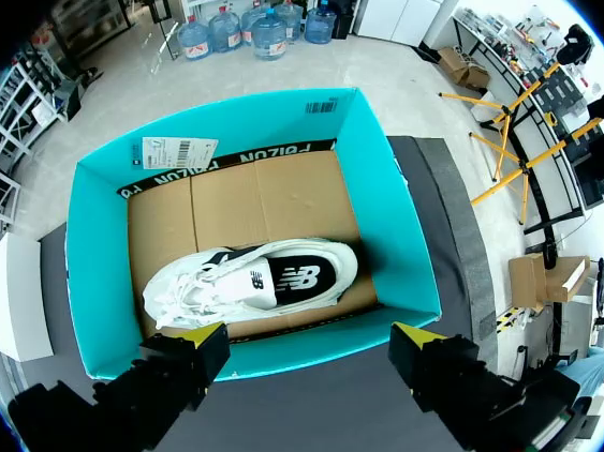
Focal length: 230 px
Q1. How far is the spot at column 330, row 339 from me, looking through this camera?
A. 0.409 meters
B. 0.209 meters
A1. B.

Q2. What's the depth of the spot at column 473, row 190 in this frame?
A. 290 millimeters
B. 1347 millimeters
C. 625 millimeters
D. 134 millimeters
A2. B.

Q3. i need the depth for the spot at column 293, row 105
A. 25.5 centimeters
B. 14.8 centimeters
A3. A.

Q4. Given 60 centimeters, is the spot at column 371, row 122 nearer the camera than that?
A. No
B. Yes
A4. B.

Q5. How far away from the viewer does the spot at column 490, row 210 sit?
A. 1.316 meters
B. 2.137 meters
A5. A.

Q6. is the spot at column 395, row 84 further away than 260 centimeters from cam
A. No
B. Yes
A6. A.

